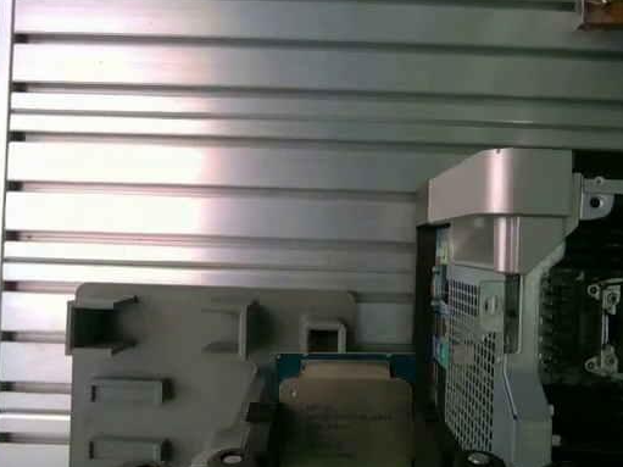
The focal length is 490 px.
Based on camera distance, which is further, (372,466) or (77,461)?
(77,461)

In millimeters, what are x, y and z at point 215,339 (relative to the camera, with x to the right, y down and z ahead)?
(-74, 82, 375)

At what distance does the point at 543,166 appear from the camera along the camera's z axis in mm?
211

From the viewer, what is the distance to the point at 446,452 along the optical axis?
0.387ft

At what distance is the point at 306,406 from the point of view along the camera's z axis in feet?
0.498

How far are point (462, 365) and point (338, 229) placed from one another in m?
0.142

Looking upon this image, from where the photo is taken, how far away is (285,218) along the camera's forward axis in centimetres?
38.4

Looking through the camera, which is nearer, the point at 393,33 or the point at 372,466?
the point at 372,466

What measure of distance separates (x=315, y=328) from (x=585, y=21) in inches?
12.60

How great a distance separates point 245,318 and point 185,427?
0.111 metres

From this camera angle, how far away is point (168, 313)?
0.376m

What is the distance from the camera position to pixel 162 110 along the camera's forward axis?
387 mm

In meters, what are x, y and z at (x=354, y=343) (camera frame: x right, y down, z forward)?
(0.033, 0.086, 0.378)

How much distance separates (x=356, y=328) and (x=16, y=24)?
1.205ft

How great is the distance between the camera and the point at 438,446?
12.1 centimetres

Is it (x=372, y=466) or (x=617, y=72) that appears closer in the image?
(x=372, y=466)

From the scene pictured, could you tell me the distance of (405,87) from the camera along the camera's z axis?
1.265 feet

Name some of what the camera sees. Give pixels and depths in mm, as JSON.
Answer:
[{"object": "cpu", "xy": [343, 434], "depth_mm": 151}]
